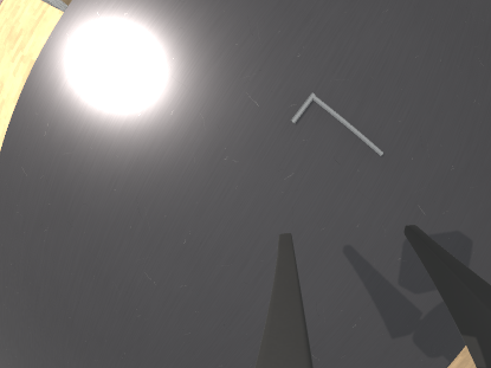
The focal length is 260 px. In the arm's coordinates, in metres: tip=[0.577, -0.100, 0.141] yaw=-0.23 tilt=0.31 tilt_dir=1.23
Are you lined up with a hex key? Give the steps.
Hex key: at (337, 116)
Going straight down, the gripper lands at: (316, 203)
Gap right in the picture ~ 0.014 m
Gap up in the picture ~ 0.061 m
Picture right, in the arm's axes = (cos(yaw), sin(yaw)) = (cos(-0.23), sin(-0.23)) = (0.974, -0.228)
Picture up, in the arm's axes = (-sin(yaw), cos(yaw)) = (0.228, 0.974)
Move = gap right * picture right + gap up * picture up = 0.014 * (0.974, -0.228) + 0.061 * (0.228, 0.974) = (0.028, 0.056) m
Goal = tip + move = (0.577, -0.100) + (0.028, 0.056) = (0.605, -0.044) m
Length of the move = sqrt(0.028**2 + 0.056**2) = 0.063 m
Lined up (within 0.02 m)? 0.063 >= 0.02, so no
